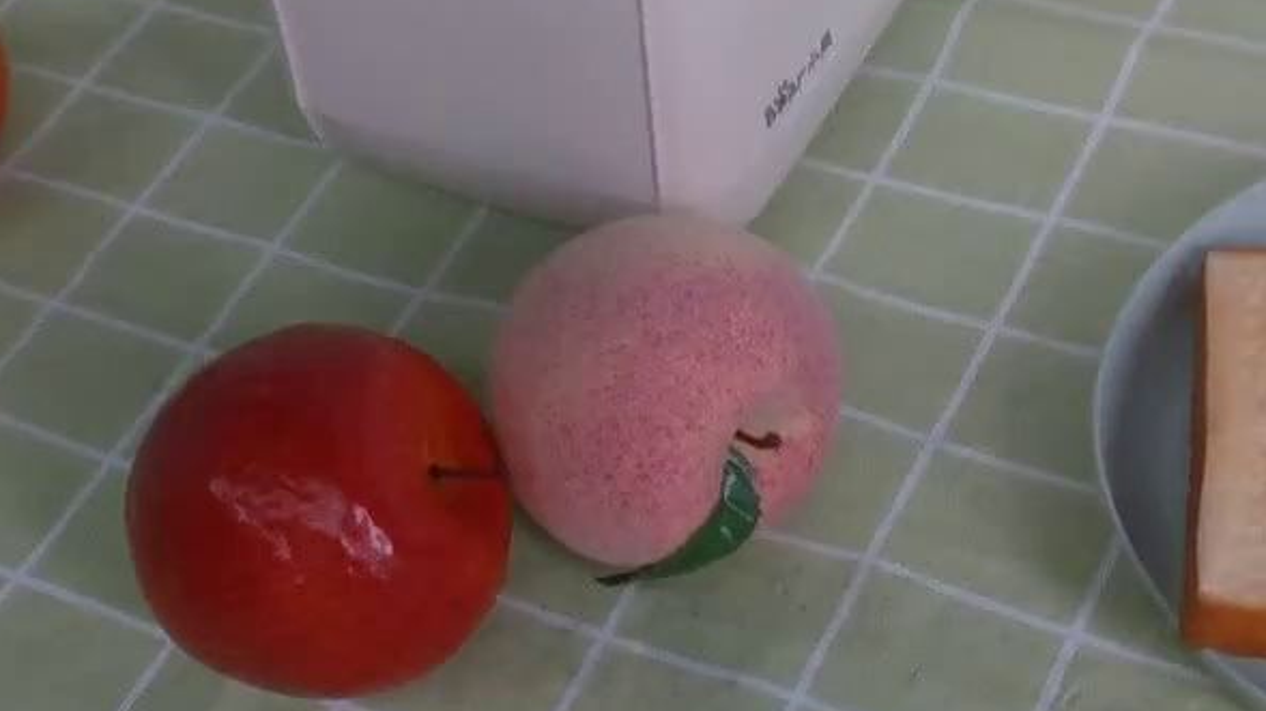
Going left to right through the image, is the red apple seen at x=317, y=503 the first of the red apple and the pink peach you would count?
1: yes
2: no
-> 1
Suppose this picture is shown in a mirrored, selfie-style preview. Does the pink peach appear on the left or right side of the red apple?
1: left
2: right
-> 1
